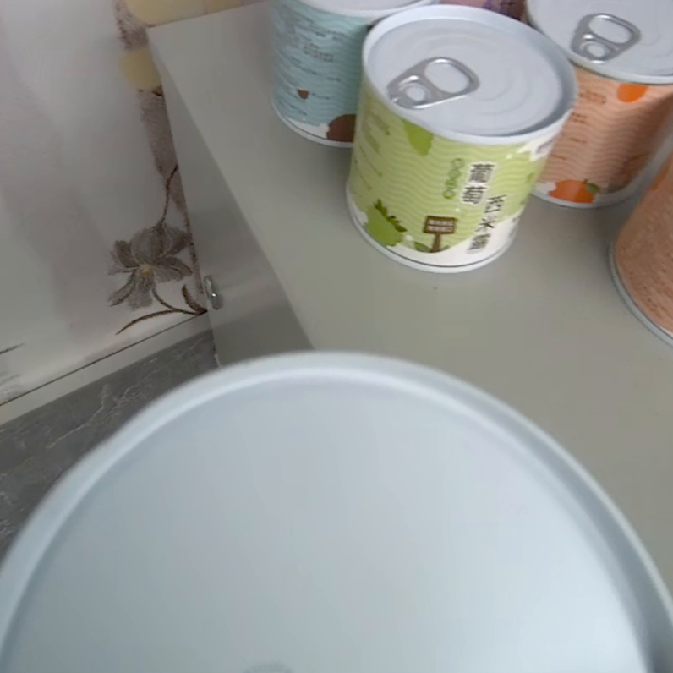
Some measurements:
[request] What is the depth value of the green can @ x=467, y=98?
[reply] 19.0 cm
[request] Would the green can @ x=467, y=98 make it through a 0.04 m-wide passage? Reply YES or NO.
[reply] NO
